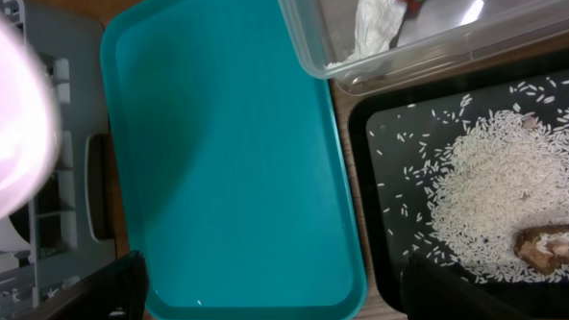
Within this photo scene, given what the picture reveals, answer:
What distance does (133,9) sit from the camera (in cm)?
39.8

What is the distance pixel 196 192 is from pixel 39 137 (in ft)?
0.622

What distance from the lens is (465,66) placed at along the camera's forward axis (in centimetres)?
27.2

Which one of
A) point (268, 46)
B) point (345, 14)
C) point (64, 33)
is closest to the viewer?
point (345, 14)

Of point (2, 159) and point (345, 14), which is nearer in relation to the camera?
point (2, 159)

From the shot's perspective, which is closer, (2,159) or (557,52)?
(2,159)

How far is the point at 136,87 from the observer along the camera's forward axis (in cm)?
41.9

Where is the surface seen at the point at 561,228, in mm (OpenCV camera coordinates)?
(214, 53, 248)

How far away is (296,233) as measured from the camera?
13.31 inches

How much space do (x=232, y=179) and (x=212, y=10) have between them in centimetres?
20.5

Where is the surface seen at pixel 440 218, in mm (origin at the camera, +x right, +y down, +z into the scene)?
(140, 53, 285)

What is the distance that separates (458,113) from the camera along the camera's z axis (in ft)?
0.909

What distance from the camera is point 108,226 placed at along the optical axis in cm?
44.6

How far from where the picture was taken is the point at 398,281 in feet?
0.993

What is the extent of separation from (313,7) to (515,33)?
0.173 m

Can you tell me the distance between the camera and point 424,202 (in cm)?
29.0

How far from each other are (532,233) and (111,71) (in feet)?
1.661
